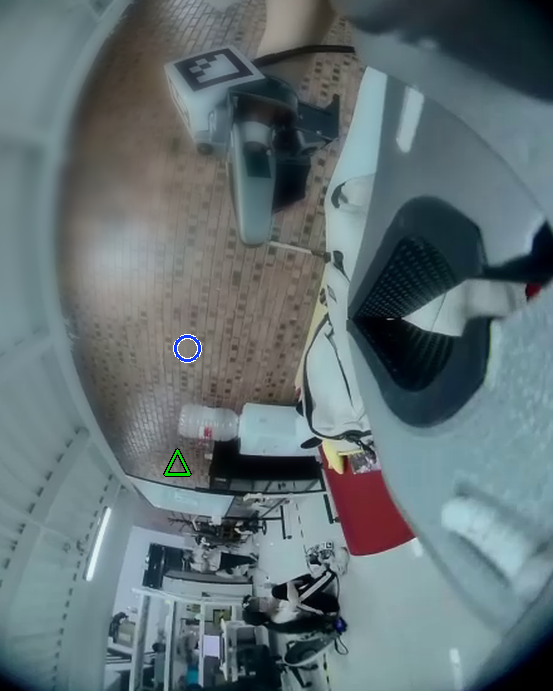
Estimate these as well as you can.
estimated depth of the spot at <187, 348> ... 1.262 meters
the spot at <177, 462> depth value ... 2.030 meters
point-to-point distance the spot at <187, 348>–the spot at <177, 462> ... 1.750 meters
